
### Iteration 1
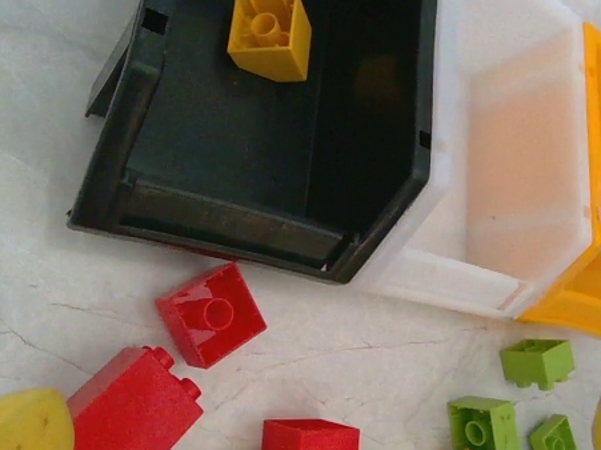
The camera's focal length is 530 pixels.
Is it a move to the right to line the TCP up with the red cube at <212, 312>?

No


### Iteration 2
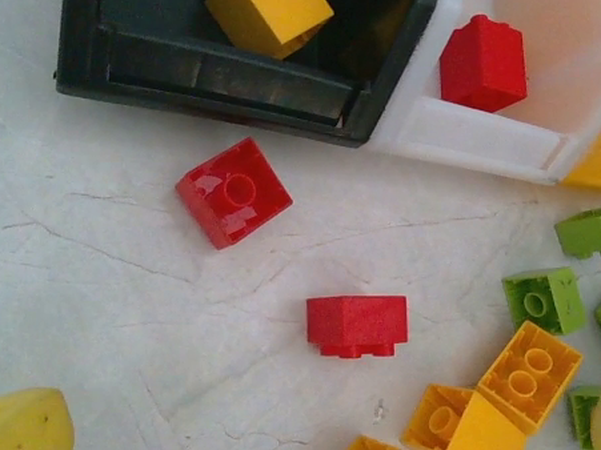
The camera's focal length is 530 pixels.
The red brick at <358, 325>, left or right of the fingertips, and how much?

Right 1.2 centimeters

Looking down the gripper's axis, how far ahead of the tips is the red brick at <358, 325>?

9.8 centimeters


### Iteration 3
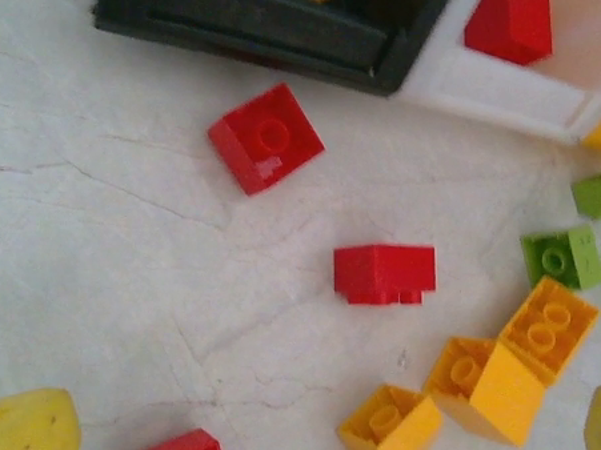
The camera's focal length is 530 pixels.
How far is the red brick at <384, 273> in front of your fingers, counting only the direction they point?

10.8 centimeters

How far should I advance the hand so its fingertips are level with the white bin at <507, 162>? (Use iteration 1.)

23.3 centimeters

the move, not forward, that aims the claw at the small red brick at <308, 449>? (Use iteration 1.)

Left 0.8 centimeters, down 10.6 centimeters

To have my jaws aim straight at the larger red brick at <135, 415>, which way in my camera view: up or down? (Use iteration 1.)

Down

